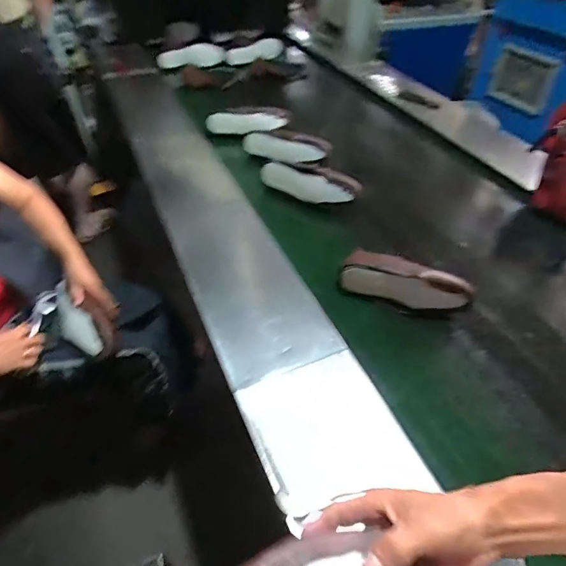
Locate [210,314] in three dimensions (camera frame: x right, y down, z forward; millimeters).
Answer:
(-146, 63, 847)

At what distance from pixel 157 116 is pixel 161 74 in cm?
28.3

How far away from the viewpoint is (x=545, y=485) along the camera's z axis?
367 mm

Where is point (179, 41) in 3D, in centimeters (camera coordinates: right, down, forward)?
(-56.5, -131.7, 231.9)

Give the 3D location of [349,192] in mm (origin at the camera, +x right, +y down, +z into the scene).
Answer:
(171, -233, 1090)

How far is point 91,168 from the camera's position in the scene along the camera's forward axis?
207.1 cm

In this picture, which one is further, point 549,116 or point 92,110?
point 549,116

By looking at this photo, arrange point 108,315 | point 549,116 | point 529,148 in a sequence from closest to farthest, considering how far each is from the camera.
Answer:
point 108,315, point 529,148, point 549,116

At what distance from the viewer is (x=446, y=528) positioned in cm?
33.3

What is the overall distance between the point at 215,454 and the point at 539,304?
2.838ft

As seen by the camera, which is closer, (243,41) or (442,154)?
(442,154)

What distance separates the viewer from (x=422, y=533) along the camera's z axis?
0.33 metres

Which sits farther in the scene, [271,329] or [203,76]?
[203,76]

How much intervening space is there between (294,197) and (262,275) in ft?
1.13

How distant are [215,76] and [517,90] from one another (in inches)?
63.96

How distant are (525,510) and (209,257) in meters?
0.77

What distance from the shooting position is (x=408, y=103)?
1.55 metres

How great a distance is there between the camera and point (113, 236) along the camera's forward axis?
2036 mm

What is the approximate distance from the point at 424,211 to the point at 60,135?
154.7 cm

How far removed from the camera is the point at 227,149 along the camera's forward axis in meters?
1.33

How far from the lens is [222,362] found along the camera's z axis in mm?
771

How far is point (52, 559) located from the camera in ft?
3.65

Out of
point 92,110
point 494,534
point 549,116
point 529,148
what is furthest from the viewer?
point 549,116
